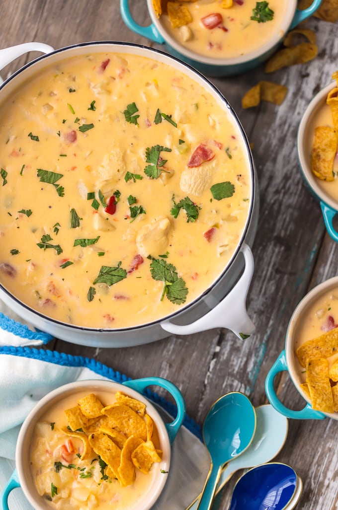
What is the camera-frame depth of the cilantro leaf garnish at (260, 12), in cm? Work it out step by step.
Edge pixels: (250, 16), (273, 16)
Physical span across the line of sight: about 1.9 cm
Apparent span = 273 - 250 = 23 px
Focal length: about 1420 px
Depth = focal length * physical span / apparent span = 1420 * 1.9 / 23 = 117.3 cm
